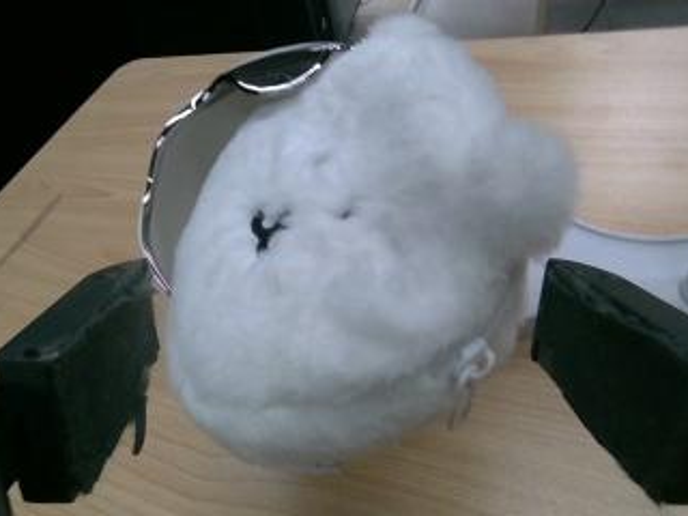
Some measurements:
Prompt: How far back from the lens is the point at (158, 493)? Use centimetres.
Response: It's about 20.3 cm away.

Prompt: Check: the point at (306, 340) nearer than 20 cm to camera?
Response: yes

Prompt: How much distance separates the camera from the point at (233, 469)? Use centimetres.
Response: It's roughly 20.4 cm from the lens.

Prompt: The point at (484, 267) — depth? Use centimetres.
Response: It's 11.6 cm away.

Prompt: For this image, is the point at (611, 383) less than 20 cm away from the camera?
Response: yes

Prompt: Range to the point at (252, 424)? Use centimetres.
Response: Looks like 11.1 cm.

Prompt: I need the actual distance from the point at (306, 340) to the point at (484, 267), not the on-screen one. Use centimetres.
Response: Just about 4.6 cm.

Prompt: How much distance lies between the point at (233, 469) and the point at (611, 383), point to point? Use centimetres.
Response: Just about 17.1 cm.

